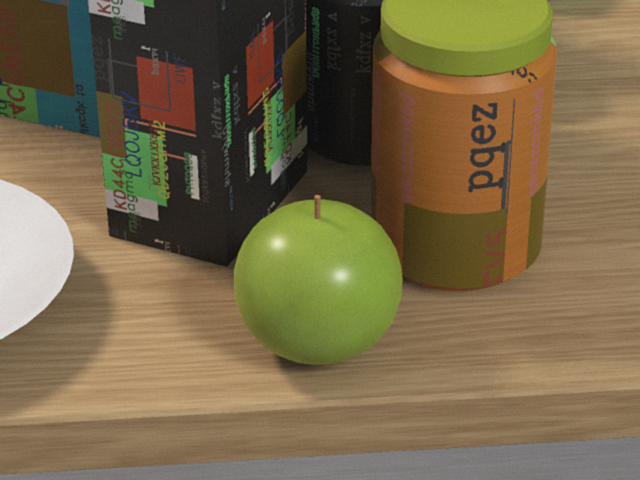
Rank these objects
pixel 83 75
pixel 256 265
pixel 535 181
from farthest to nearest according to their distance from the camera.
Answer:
1. pixel 83 75
2. pixel 535 181
3. pixel 256 265

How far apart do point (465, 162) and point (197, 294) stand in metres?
0.14

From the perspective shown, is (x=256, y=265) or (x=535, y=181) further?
(x=535, y=181)

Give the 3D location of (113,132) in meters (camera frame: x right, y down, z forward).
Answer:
(-0.091, -0.048, 0.788)

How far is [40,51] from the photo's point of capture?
2.888 ft

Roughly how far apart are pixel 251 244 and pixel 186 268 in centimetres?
8.6

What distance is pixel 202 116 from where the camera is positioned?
2.501 feet

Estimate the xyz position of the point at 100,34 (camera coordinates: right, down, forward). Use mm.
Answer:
(-94, -88, 761)

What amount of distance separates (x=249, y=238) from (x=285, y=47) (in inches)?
4.57

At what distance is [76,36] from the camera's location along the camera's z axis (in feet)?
2.84

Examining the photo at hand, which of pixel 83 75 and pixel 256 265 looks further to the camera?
pixel 83 75

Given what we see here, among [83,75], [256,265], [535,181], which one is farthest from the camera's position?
[83,75]

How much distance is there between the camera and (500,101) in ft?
2.39

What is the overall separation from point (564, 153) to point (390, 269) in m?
0.19

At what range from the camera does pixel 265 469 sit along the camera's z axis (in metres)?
1.62

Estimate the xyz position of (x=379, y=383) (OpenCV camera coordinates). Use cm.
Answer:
(2.5, 5.9, 73.6)

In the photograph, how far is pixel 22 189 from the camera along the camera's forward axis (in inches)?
32.13

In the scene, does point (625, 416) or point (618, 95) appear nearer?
point (625, 416)

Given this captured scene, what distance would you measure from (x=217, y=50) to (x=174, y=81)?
0.095 feet

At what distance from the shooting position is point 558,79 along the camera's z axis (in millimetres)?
942

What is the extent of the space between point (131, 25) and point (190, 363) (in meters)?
0.14

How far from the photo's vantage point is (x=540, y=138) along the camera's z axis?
0.76 metres

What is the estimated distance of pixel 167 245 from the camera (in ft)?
2.66
